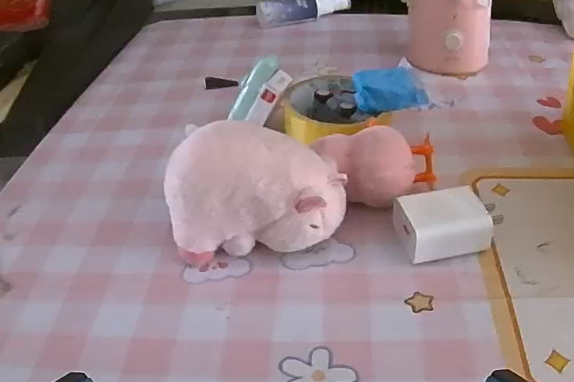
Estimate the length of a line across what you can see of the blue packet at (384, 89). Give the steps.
Physical size ≈ 4.9 cm
Edge pixels: (354, 94), (422, 85)
Size in pixels = √((422 − 354)² + (94 − 85)²) = 69 px
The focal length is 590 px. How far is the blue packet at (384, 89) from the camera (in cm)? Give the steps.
Distance = focal length × physical size ÷ size in pixels = 590 × 4.9 ÷ 69 = 41.9 cm
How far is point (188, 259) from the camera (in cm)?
35.9
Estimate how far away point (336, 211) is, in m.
0.34
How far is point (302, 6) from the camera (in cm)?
68.1
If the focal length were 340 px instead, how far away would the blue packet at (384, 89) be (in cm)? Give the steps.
Distance = focal length × physical size ÷ size in pixels = 340 × 4.9 ÷ 69 = 24.1 cm
